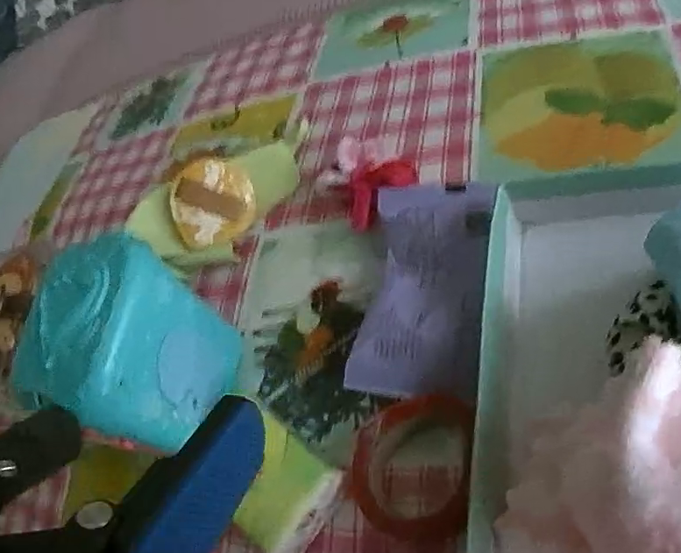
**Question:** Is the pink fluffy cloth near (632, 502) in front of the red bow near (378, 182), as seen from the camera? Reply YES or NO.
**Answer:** YES.

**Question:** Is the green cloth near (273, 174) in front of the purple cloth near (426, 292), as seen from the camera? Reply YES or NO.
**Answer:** NO.

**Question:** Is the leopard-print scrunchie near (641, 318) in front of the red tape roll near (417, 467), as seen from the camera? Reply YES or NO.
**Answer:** YES.

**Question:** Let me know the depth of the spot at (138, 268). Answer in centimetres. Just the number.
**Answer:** 20.8

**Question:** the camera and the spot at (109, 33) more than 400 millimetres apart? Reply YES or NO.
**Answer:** YES.

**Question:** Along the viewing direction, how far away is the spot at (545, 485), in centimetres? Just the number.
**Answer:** 15.6

